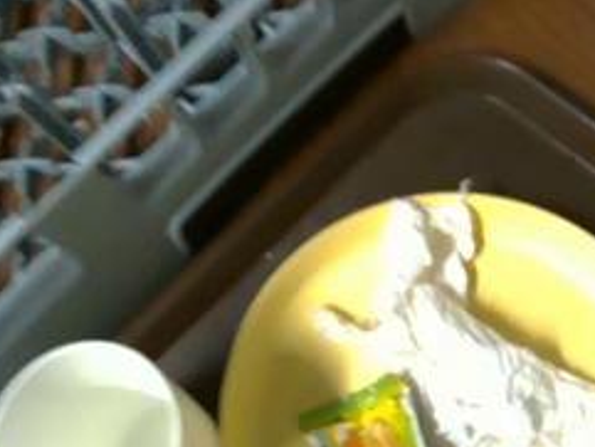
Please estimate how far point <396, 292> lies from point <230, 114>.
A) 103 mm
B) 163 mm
A
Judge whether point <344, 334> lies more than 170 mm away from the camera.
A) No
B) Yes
B
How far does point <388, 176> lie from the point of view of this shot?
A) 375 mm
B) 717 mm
A
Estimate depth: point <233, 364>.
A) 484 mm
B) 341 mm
B
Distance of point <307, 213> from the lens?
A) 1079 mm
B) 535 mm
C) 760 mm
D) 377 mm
D
